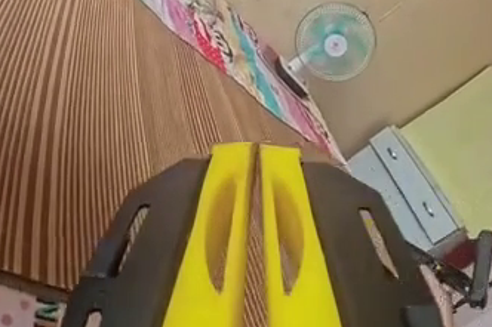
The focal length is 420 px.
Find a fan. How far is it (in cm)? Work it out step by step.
Position in the image: (332, 40)
Opposite edges: (296, 53), (374, 31)
Size in the image = sqrt((374 - 296)^2 + (53 - 31)^2) = 81 px
Physical size ≈ 48.2 cm
Depth = focal length * physical size / size in the image = 420 * 48.2 / 81 = 249.9 cm
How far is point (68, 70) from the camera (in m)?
0.68
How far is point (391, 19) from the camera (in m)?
2.75
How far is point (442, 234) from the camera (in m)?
2.92
